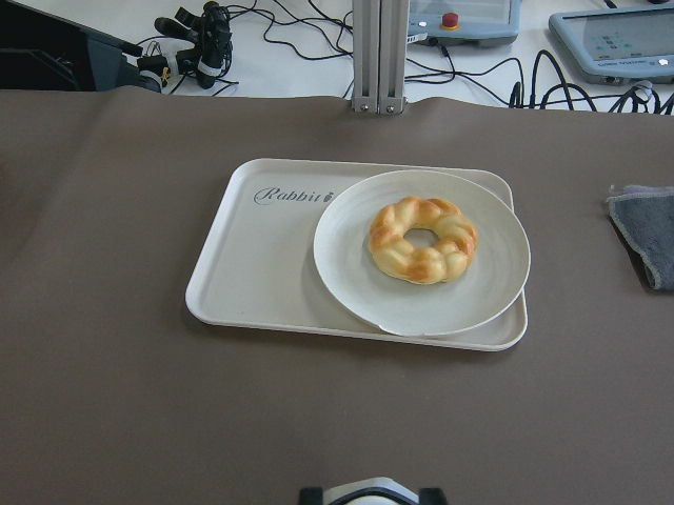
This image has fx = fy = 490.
How far does the camera sit from point column 318, row 93? Use a full sentence. In this image, the depth of point column 318, row 93 is roughly 0.857 m.
depth of point column 83, row 285
Tell me briefly. Point column 83, row 285 is at a depth of 0.477 m.
From point column 228, row 37, how far is point column 428, row 363? Use a full sentence. The distance of point column 228, row 37 from point column 428, row 363 is about 0.661 m.
Compare point column 542, row 209 with point column 428, row 363: which one is closer to the camera? Use a full sentence. Point column 542, row 209 and point column 428, row 363 differ in depth, and the closer of them is point column 428, row 363.
I need to know which of point column 228, row 37 and point column 220, row 135 is farther from the camera. Use a full sentence. Looking at point column 228, row 37 and point column 220, row 135, the one further back is point column 228, row 37.
Q: distance between point column 542, row 209 and point column 318, row 93? Use a full sentence. The straight-line distance between point column 542, row 209 and point column 318, row 93 is 0.486 m.
Less than 0.7 m between the lens and point column 336, row 315? (yes/no) Yes.
